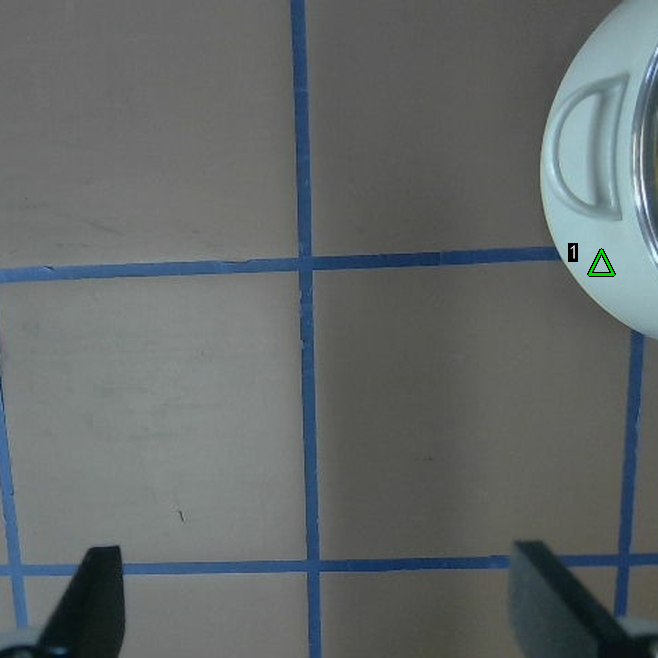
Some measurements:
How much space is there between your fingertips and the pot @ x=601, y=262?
Distance is 30.0 cm.
